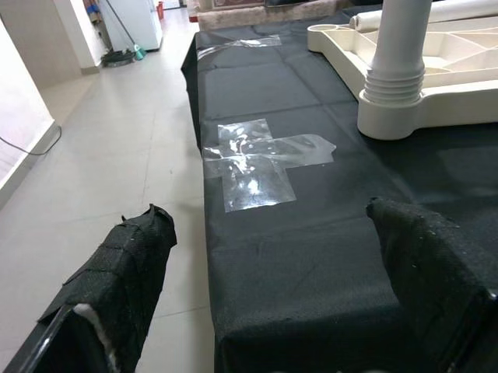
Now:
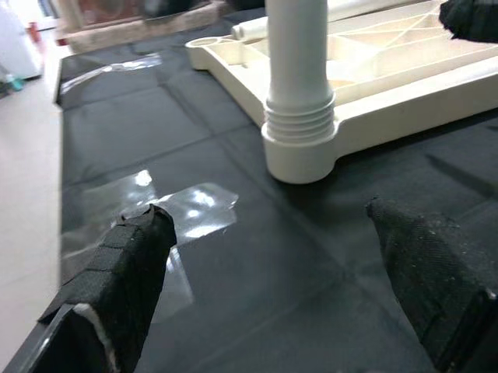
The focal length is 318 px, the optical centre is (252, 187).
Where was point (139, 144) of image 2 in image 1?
[260, 101]
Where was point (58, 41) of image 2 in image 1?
[191, 18]
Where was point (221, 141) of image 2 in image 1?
[326, 108]
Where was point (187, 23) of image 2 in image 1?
[304, 13]
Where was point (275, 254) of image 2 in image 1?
[360, 185]
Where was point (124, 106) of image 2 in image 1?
[248, 73]
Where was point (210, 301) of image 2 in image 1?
[307, 201]
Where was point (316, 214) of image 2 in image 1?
[398, 167]
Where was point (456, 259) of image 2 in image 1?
on the gripper
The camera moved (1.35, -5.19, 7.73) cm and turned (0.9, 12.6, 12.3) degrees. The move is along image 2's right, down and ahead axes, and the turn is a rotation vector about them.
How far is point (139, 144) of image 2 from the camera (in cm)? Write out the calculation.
Same point in image 1: (260, 101)
Lens distortion: small
With the camera's turn undone = (260, 101) rotated by (-0.9, -12.6, -12.3) degrees = (171, 112)
Disparity in x = 171 - 139 = 32 px
Pixels from centre = 171 - 252 = -81 px
Depth = (focal length × move right - pixels from centre × move ahead) / disparity = (318 × 1.35 - (-81) × 7.73) / 32 = (429.3 - (-626.13)) / 32 = 1055.43 / 32 = 33.0 cm
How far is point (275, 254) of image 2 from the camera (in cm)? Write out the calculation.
Same point in image 1: (360, 185)
Lens distortion: small
With the camera's turn undone = (360, 185) rotated by (-0.9, -12.6, -12.3) degrees = (285, 175)
Disparity in y = 175 - 254 = -79 px
Pixels from centre = 175 - 187 = -12 px
Depth = (focal length × move down - pixels from centre × move ahead) / disparity = (318 × (-5.19) - (-12) × 7.73) / (-79) = (-1650.42 - (-92.76)) / (-79) = -1557.66 / (-79) = 19.7 cm
